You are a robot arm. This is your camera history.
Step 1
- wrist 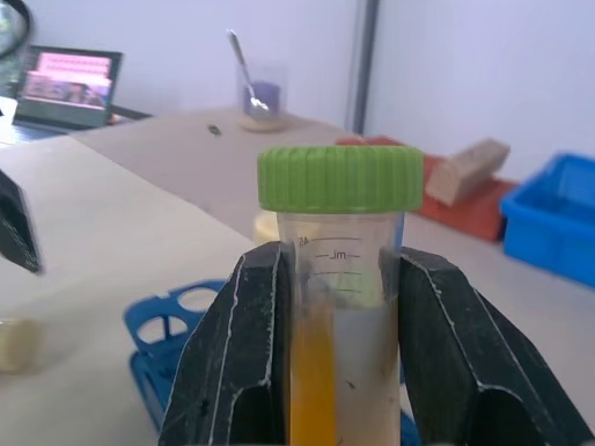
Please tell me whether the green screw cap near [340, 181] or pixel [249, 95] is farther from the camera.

Pixel [249, 95]

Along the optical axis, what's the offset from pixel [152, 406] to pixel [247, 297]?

About -7.6 inches

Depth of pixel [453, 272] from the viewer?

About 3.2 inches

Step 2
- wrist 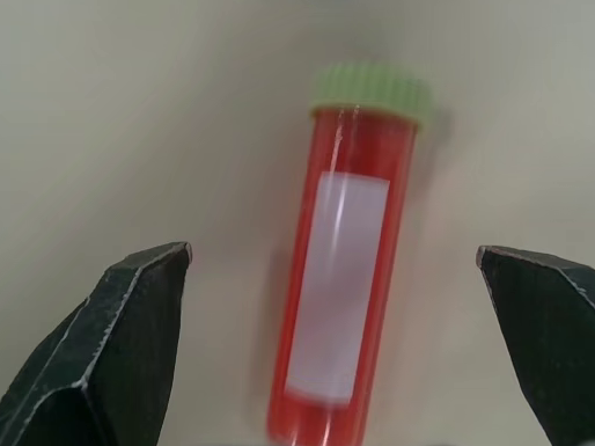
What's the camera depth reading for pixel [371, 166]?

About 4.9 inches

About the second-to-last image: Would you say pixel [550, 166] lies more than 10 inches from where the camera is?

Yes

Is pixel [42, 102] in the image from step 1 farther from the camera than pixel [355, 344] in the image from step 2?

Yes

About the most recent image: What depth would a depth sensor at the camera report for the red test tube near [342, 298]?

About 4.9 inches

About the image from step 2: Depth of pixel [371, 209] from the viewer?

About 4.9 inches

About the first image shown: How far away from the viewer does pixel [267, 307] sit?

About 2.8 inches

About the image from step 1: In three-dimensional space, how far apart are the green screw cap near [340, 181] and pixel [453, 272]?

About 1.0 inches

